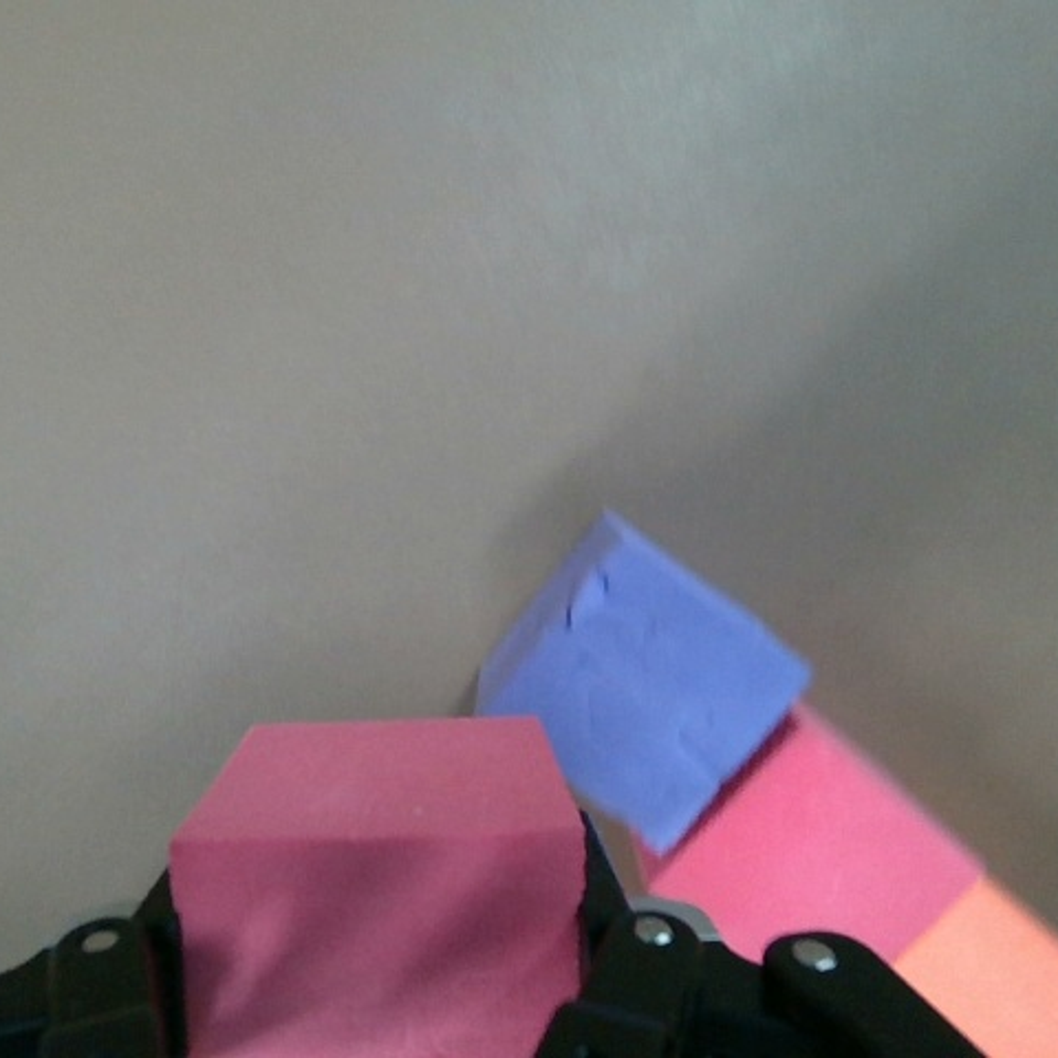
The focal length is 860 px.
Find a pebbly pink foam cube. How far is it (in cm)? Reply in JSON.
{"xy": [375, 876], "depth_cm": 11.9}
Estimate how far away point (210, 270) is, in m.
0.267
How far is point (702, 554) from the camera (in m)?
0.265
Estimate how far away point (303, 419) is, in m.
0.270
